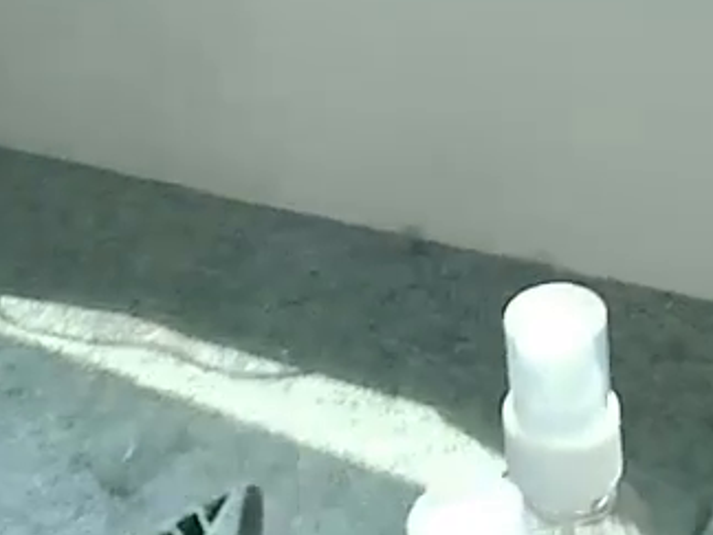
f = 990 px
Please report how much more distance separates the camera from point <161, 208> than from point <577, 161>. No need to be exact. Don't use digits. Ninety-five millimetres
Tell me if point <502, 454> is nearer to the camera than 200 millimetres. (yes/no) No
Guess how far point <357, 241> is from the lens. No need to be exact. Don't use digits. Four hundred fifty-one millimetres
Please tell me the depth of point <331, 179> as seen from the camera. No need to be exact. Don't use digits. Four hundred fifty-six millimetres
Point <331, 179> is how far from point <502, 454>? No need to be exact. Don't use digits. One hundred sixty-eight millimetres
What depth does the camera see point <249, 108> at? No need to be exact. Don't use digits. Four hundred fifty-five millimetres
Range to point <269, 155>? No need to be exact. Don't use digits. Four hundred sixty-six millimetres
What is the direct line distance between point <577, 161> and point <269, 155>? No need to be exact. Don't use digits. One hundred forty-eight millimetres
